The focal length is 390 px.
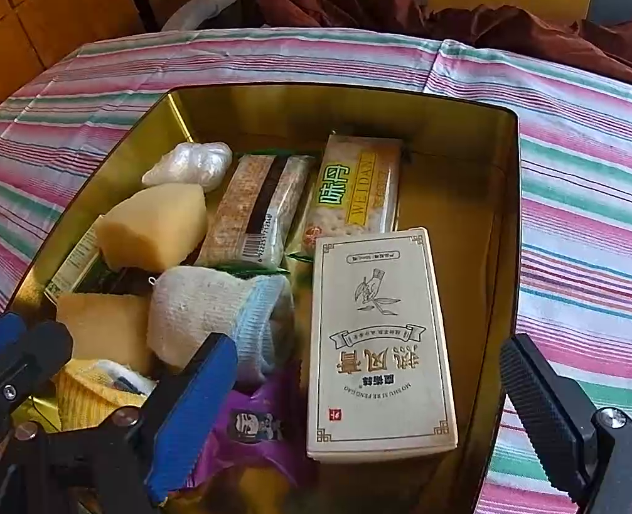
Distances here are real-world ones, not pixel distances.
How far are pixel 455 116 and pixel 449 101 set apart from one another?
1.1 centimetres

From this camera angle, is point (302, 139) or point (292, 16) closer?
point (302, 139)

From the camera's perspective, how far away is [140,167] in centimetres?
28.6

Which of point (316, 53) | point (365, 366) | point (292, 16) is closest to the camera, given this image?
point (365, 366)

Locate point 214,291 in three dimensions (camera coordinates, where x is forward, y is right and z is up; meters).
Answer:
(0.177, -0.047, -0.016)

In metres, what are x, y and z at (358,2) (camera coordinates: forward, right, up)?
(0.462, 0.050, 0.362)

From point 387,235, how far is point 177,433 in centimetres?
12.1

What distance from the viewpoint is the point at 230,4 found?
66.9 centimetres

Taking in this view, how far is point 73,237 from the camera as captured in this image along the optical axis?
23.8 cm

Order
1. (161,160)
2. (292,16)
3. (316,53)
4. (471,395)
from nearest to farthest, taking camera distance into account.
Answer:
(471,395) → (161,160) → (316,53) → (292,16)

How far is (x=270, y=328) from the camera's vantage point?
0.170 m

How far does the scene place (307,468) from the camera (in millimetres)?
147

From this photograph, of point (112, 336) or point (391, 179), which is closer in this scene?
point (112, 336)

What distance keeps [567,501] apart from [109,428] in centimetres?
19.1

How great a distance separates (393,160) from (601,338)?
0.168 meters

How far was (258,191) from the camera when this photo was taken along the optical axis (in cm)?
23.6

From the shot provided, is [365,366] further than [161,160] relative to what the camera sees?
No

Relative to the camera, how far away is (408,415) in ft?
0.401

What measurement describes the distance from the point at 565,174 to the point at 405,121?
126 mm

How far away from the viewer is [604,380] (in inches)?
6.19

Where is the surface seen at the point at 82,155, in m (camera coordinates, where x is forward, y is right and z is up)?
(0.365, -0.265, 0.105)

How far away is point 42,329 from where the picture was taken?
0.391 feet

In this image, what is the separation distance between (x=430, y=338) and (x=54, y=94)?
68.3cm
